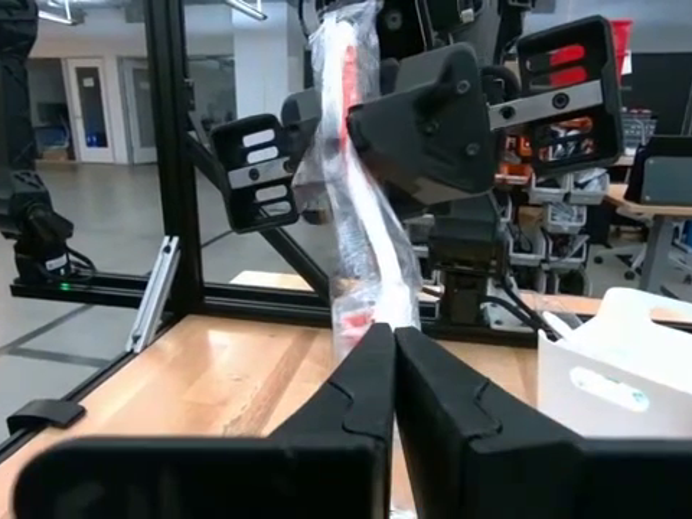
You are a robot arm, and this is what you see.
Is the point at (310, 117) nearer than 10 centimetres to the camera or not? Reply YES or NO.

NO

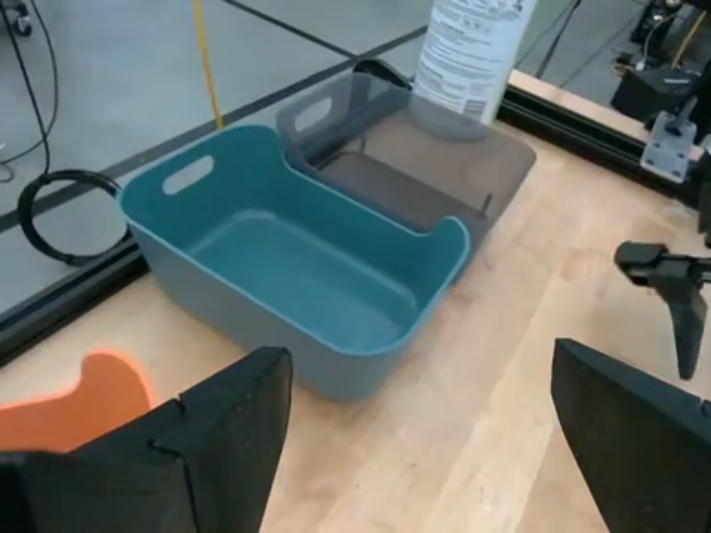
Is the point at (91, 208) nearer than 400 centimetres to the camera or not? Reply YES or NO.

YES

